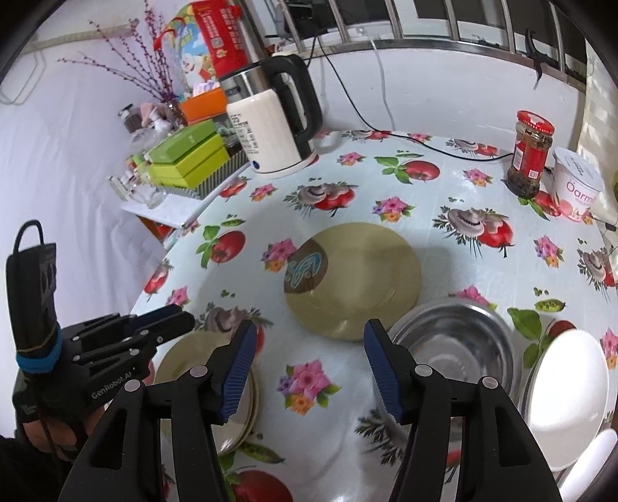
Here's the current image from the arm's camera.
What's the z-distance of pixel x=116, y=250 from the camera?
34.1 inches
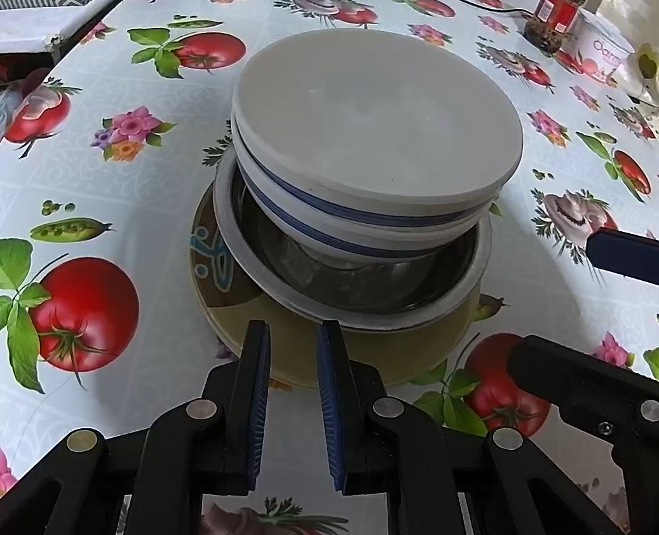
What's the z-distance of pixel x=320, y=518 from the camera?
6.2 inches
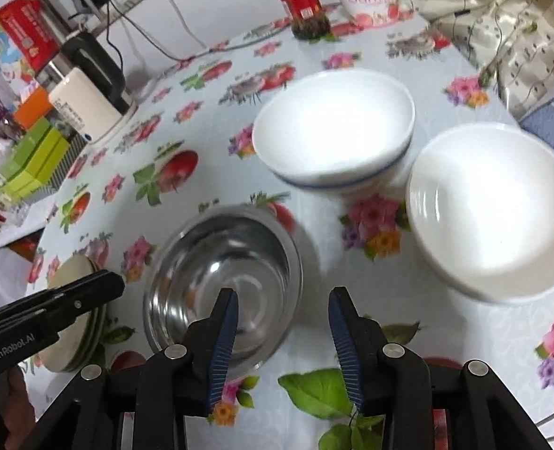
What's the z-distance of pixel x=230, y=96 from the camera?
15.4 inches
